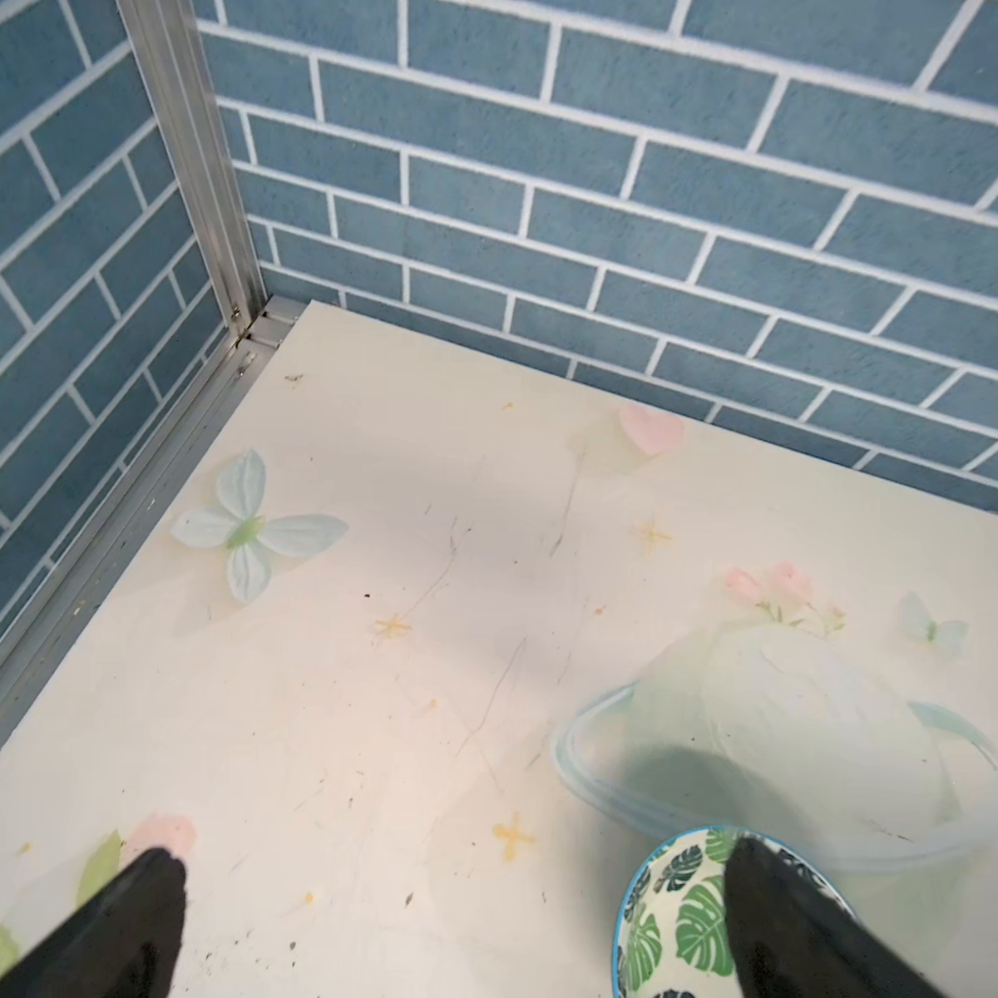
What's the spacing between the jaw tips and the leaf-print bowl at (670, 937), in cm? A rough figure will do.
25 centimeters
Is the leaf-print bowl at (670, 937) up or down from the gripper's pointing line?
down
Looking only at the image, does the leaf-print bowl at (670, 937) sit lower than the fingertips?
yes
